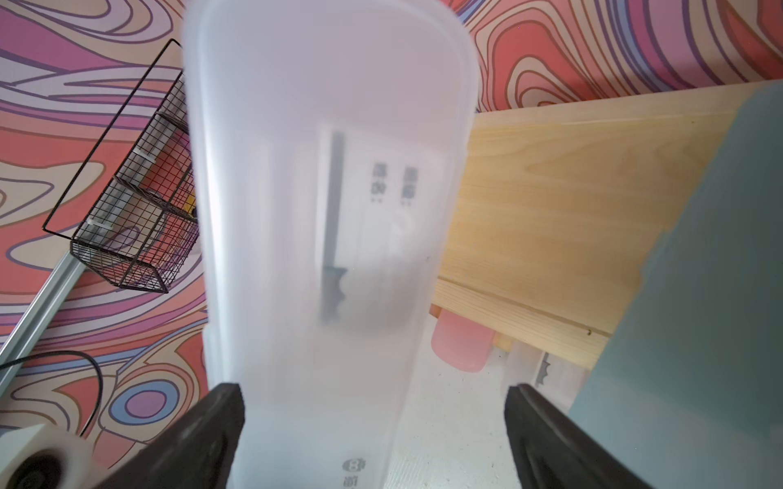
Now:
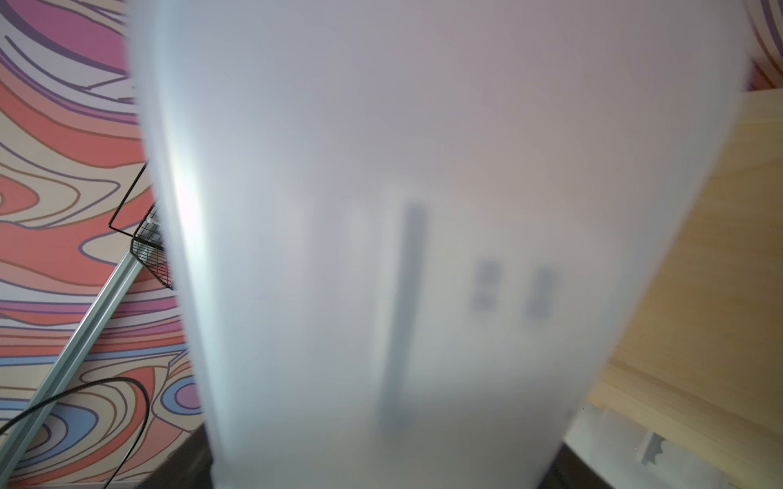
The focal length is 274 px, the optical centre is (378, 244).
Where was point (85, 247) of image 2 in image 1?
[13, 253]
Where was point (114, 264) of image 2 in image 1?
[49, 270]
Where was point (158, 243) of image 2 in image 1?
[100, 245]
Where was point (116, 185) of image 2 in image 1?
[50, 186]
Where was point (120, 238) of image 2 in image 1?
[55, 242]
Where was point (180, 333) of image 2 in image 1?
[130, 338]
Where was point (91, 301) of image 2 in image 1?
[22, 310]
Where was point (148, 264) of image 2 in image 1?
[92, 265]
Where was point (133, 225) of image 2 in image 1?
[71, 227]
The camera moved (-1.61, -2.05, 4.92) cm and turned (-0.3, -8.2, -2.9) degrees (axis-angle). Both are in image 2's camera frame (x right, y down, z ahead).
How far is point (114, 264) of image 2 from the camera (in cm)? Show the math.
Match in image 1: (49, 270)
Lens distortion: small
With the camera's turn undone = (49, 270) rotated by (0.3, 8.2, 2.9) degrees = (131, 252)
Shift in x = 131 - 114 = 17 px
Pixels from centre = 131 - 378 = -247 px
Depth = (focal length * move right - pixels from centre * move ahead) / shift = (274 * (-1.61) - (-247) * 4.92) / 17 = (-441.14 - (-1215.24)) / 17 = 774.1 / 17 = 45.5 cm
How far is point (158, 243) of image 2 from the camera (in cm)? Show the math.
Match in image 1: (100, 245)
Lens distortion: small
With the camera's turn undone = (100, 245) rotated by (0.3, 8.2, 2.9) degrees = (170, 232)
Shift in x = 170 - 158 = 12 px
Pixels from centre = 170 - 378 = -208 px
Depth = (focal length * move right - pixels from centre * move ahead) / shift = (274 * (-1.61) - (-208) * 4.92) / 12 = (-441.14 - (-1023.36)) / 12 = 582.22 / 12 = 48.5 cm
